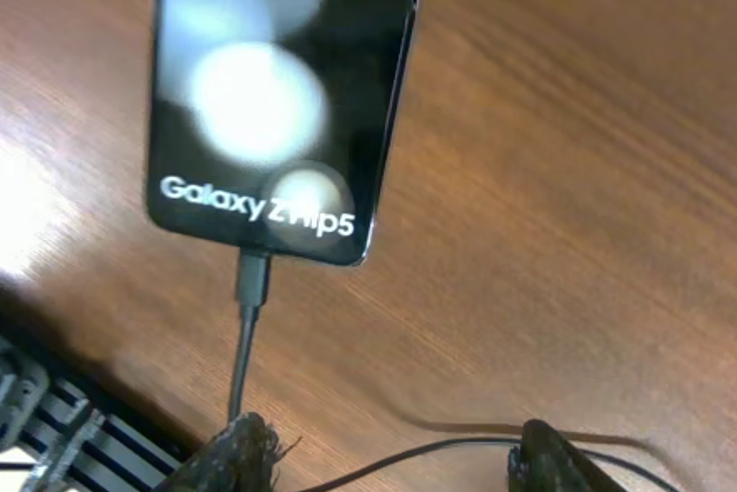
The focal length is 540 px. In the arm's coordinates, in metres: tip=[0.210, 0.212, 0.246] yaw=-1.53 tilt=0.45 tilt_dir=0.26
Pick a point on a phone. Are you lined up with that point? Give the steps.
Phone: pixel (280, 45)
Going straight down, the gripper lands at: (440, 305)
Gap right in the picture ≈ -0.038 m
Gap up in the picture ≈ 0.090 m
Picture right, in the arm's axes = (cos(yaw), sin(yaw)) = (cos(-1.53), sin(-1.53)) = (0.041, -0.999)
Picture up, in the arm's axes = (-sin(yaw), cos(yaw)) = (0.999, 0.041)
Move = gap right × picture right + gap up × picture up = -0.038 × (0.041, -0.999) + 0.090 × (0.999, 0.041) = (0.088, 0.042) m
New position = tip + move = (0.210, 0.212) + (0.088, 0.042) = (0.298, 0.254) m
Distance to move = √(0.088² + 0.042²) = 0.098 m
Lined up (within 0.02 m)? 0.098 ≥ 0.02, so no
